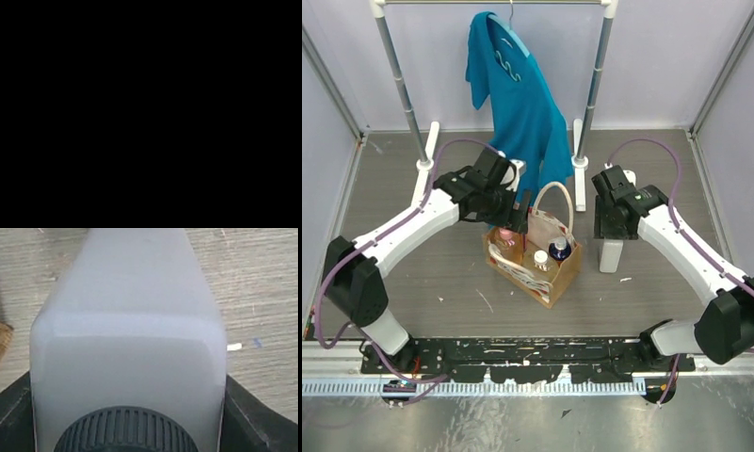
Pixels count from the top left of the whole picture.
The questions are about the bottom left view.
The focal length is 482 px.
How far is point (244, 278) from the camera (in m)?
0.282
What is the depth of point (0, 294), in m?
0.277
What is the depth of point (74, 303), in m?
0.116
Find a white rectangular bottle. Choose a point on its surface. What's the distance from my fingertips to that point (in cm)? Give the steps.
Where the fingertips would meet: pixel (128, 379), depth ≈ 14.9 cm
White rectangular bottle: pixel (127, 318), depth ≈ 11.0 cm
Ahead = object depth - fingertip depth = 11.0 - 14.9 = -3.9 cm
Right of the fingertips ≈ 0.0 cm
Down from the fingertips ≈ -1.9 cm
Total distance = √(ahead² + right² + down²) = √((-3.9)² + 0.0² + (-1.9)²) = 4.3 cm
